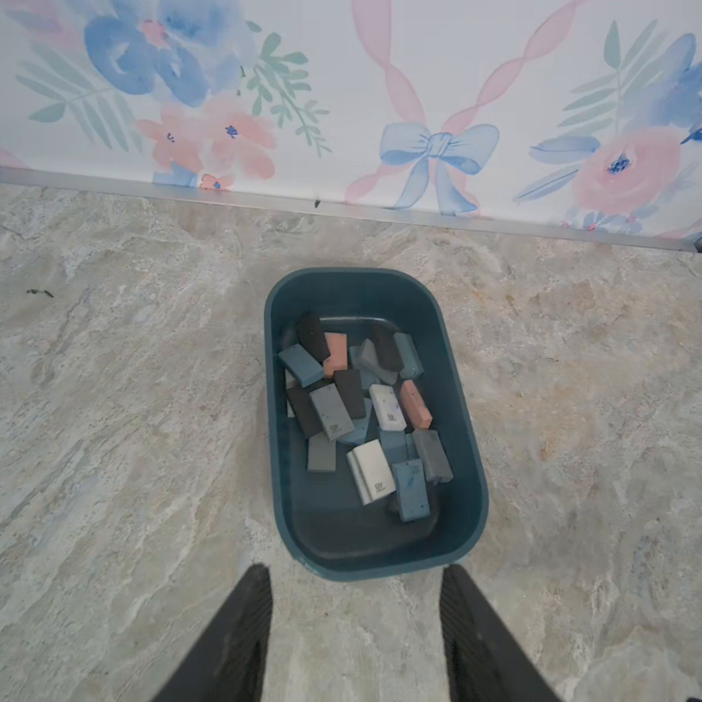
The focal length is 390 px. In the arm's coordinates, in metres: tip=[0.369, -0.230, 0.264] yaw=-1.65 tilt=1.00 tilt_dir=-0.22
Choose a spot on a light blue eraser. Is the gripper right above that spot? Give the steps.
Light blue eraser: at (403, 340)
Going straight down, the gripper lands at: (292, 591)
Gap right in the picture ~ 0.095 m
Gap up in the picture ~ 0.210 m
Picture right, in the arm's axes = (cos(yaw), sin(yaw)) = (cos(-1.65), sin(-1.65)) = (-0.079, -0.997)
Picture up, in the arm's axes = (-sin(yaw), cos(yaw)) = (0.997, -0.079)
Move = gap right * picture right + gap up * picture up = 0.095 * (-0.079, -0.997) + 0.210 * (0.997, -0.079) = (0.202, -0.111) m
New position = tip + move = (0.369, -0.230) + (0.202, -0.111) = (0.571, -0.341) m
Distance to move = sqrt(0.202**2 + (-0.111)**2) = 0.230 m
Lined up (within 0.02 m)? 0.230 >= 0.02, so no
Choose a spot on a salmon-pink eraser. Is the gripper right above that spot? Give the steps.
Salmon-pink eraser: at (415, 408)
Going straight down, the gripper lands at: (292, 591)
Gap right in the picture ~ 0.100 m
Gap up in the picture ~ 0.138 m
Picture right, in the arm's axes = (cos(yaw), sin(yaw)) = (cos(-1.65), sin(-1.65)) = (-0.079, -0.997)
Picture up, in the arm's axes = (-sin(yaw), cos(yaw)) = (0.997, -0.079)
Move = gap right * picture right + gap up * picture up = 0.100 * (-0.079, -0.997) + 0.138 * (0.997, -0.079) = (0.130, -0.111) m
New position = tip + move = (0.369, -0.230) + (0.130, -0.111) = (0.499, -0.341) m
Distance to move = sqrt(0.130**2 + (-0.111)**2) = 0.171 m
Lined up (within 0.02 m)? 0.171 >= 0.02, so no
